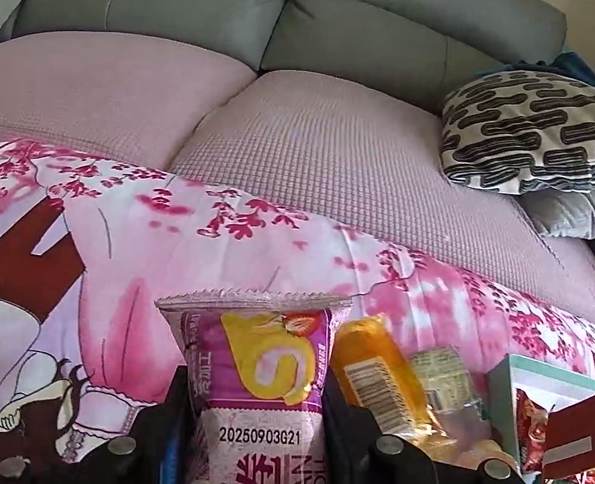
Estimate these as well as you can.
(1) how far away is the spot at pixel x=138, y=357 from the spot at pixel x=262, y=235
Use meters.
Solution: 0.144 m
(2) what depth is the spot at pixel x=447, y=242 at
Use meters.
Solution: 0.396 m
(3) Estimate the camera's range to the spot at pixel x=138, y=357. Use meters.
Solution: 0.193 m
(4) Looking at this photo, what's the depth of the spot at pixel x=262, y=235? Use meters.
Solution: 0.302 m
(5) Is the spot at pixel x=123, y=186 or the spot at pixel x=554, y=192 the nearer one?
Solution: the spot at pixel x=123, y=186
(6) Find the distance between the spot at pixel x=88, y=472 and the camera. Use meters.
Solution: 0.057 m
